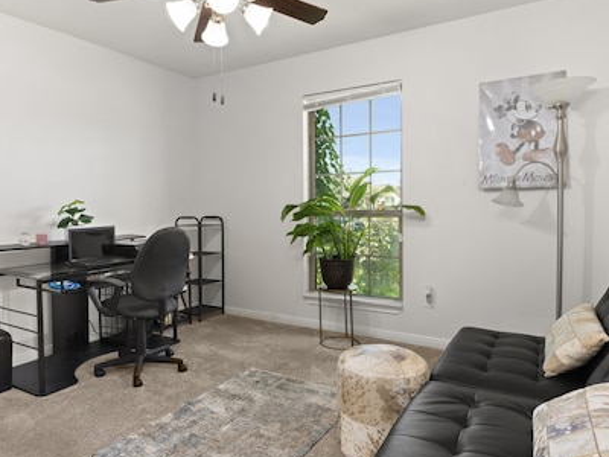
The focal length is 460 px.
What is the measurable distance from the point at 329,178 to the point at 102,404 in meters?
2.74

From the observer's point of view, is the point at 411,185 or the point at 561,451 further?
the point at 411,185

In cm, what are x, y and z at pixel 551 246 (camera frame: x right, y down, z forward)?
(174, 12, 342)

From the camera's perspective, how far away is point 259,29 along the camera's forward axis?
96.0 inches

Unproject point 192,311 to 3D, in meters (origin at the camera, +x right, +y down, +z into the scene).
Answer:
(-1.19, 0.87, 4.76)

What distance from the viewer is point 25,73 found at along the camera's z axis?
129 inches

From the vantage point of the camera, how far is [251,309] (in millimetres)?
4779

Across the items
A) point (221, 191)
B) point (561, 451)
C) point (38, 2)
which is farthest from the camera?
point (221, 191)

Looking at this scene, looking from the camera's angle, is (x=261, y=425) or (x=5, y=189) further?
(x=5, y=189)

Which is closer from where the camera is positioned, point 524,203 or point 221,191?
point 524,203

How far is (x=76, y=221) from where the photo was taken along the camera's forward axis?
345cm

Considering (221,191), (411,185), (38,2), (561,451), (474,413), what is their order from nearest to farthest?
(561,451)
(474,413)
(38,2)
(411,185)
(221,191)

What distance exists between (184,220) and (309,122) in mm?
1687

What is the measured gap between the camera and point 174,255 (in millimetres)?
3036

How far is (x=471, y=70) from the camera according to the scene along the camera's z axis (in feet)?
11.8

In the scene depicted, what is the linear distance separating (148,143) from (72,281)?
74.6 inches

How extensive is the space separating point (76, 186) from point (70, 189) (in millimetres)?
64

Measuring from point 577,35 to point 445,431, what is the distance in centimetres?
294

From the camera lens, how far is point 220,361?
343 centimetres

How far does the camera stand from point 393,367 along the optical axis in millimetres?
2175

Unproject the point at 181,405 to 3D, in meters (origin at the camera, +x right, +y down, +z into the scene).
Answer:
(-0.73, 1.04, 2.68)

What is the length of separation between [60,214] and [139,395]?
1.61m

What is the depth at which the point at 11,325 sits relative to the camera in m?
3.20
